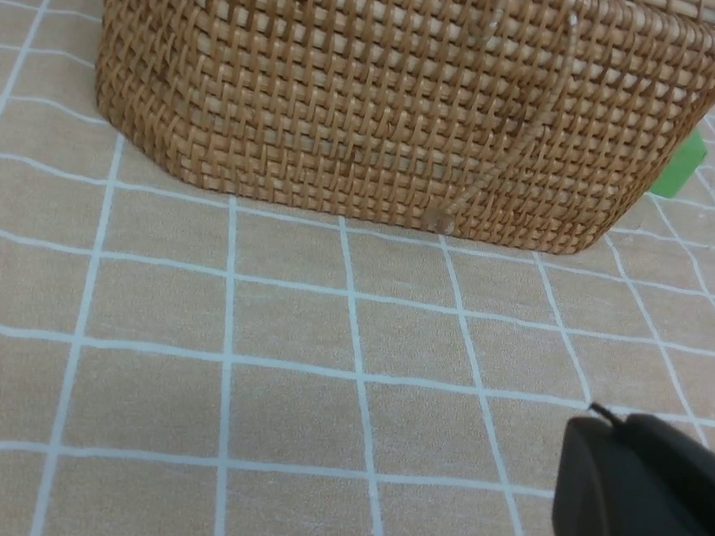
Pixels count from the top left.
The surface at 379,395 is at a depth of 26.9 centimetres.
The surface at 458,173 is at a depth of 30.4 centimetres.
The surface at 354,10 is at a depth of 25.5 centimetres.
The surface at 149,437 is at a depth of 22.5 centimetres.
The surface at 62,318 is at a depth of 24.4 centimetres.
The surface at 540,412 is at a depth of 29.2 centimetres.
